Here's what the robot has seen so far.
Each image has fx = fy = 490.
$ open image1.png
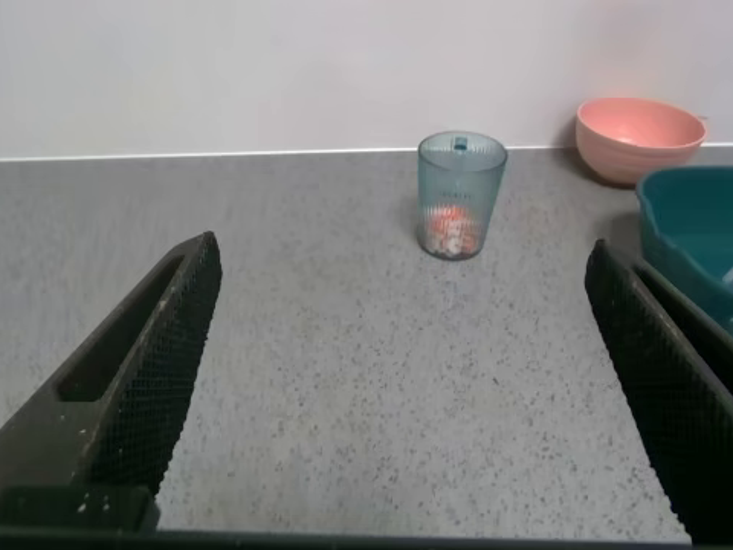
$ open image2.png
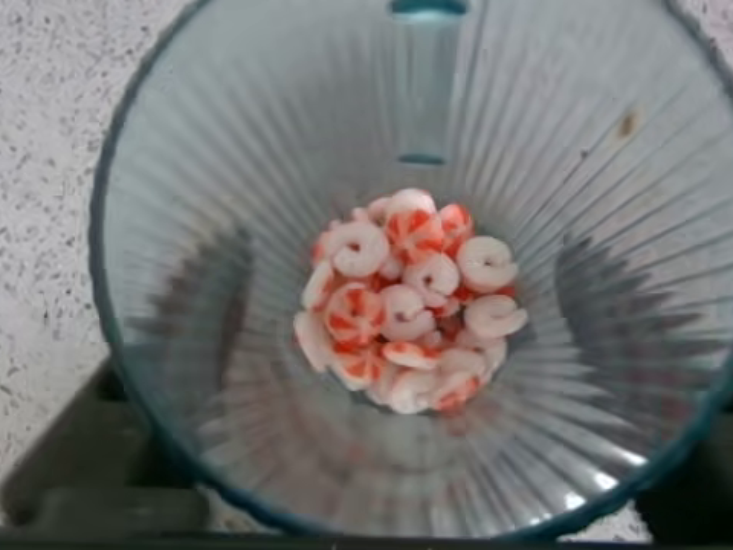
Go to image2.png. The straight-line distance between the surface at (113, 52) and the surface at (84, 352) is 12.2 centimetres.
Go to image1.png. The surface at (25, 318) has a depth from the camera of 45.3 centimetres.
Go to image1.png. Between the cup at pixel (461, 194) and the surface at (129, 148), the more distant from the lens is the surface at (129, 148).
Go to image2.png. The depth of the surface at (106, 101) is 19.5 centimetres.
